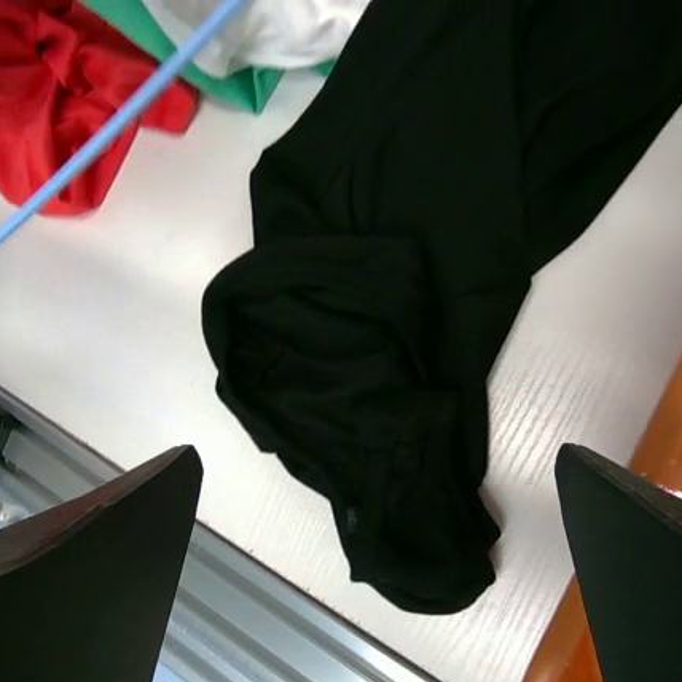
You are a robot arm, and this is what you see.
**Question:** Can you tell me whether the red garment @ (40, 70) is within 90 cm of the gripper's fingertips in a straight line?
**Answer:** Yes

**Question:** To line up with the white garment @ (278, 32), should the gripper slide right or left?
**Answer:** Left

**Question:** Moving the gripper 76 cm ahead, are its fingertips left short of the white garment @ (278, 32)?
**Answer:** No

